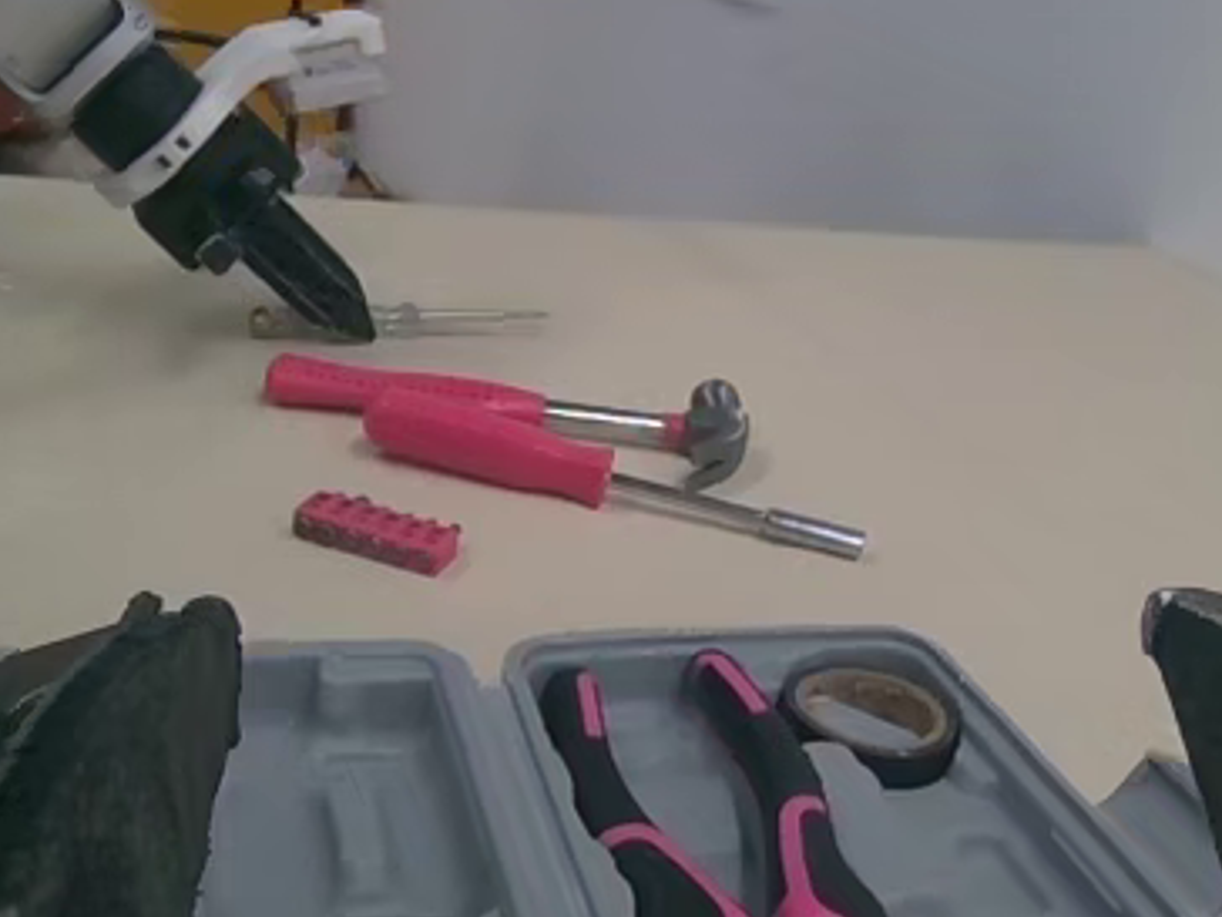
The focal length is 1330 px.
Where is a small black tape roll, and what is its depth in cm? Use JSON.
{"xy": [898, 727], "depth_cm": 31.7}
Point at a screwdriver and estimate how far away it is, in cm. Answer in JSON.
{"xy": [444, 434], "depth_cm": 42.6}
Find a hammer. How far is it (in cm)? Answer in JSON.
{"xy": [713, 428], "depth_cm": 46.7}
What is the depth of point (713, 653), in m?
0.319
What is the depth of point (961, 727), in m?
0.319
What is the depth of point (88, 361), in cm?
47.1
